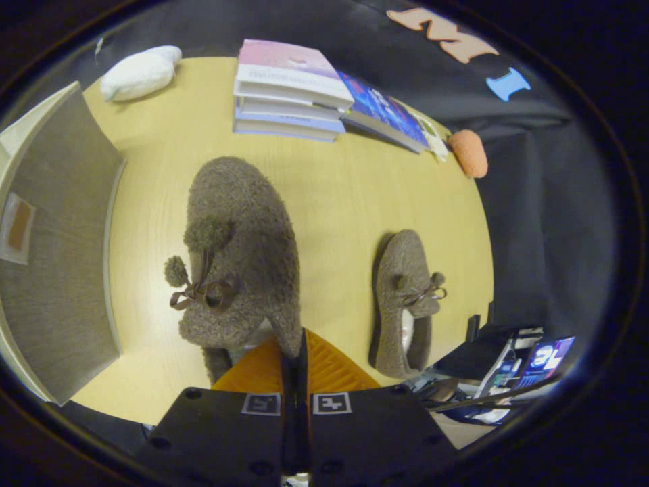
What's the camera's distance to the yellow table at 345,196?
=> Approximately 0.314 meters
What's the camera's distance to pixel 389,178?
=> Approximately 0.372 meters
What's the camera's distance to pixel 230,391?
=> Approximately 0.060 meters
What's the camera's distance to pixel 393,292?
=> Approximately 0.255 meters
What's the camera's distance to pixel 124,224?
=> Approximately 0.167 meters
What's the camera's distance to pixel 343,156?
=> Approximately 0.334 meters
